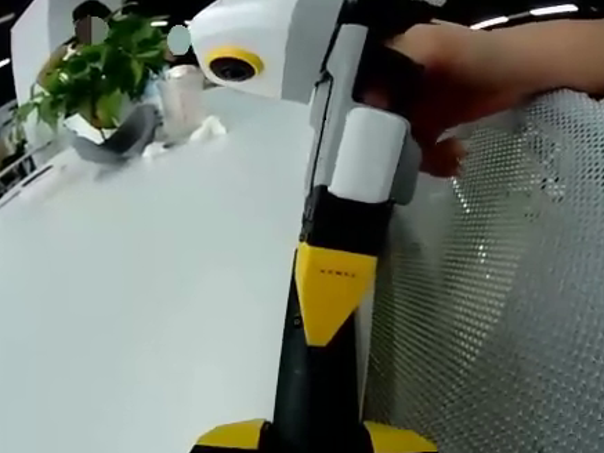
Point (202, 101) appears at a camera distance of 19.7 inches.
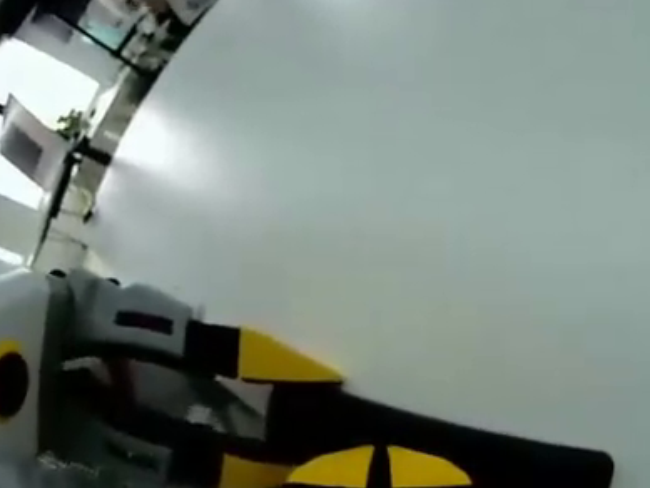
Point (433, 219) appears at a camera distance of 6.1 inches.
